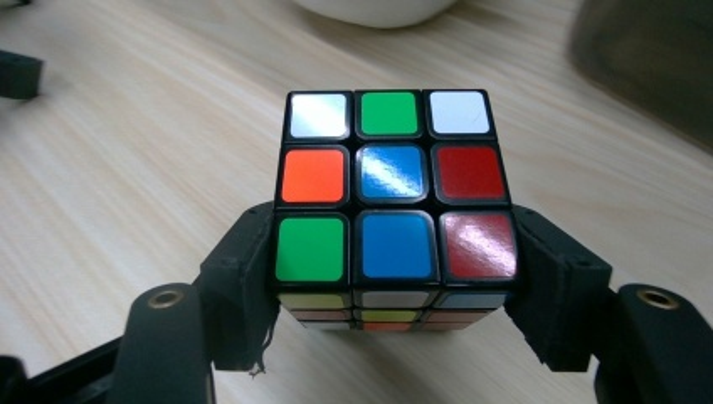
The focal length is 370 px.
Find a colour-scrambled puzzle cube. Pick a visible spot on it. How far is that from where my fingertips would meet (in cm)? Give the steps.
Where the fingertips would meet: at (384, 223), depth ≈ 11.2 cm
Colour-scrambled puzzle cube: at (394, 233), depth ≈ 7.3 cm
Forward = object depth − fingertip depth = 7.3 − 11.2 = -3.9 cm
Right of the fingertips ≈ -0.1 cm
Down from the fingertips ≈ 0.0 cm
Distance = √(forward² + right² + down²) = √((-3.9)² + (-0.1)² + 0.0²) = 3.9 cm
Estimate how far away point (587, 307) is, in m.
0.063
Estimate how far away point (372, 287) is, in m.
0.069
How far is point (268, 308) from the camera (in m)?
0.074
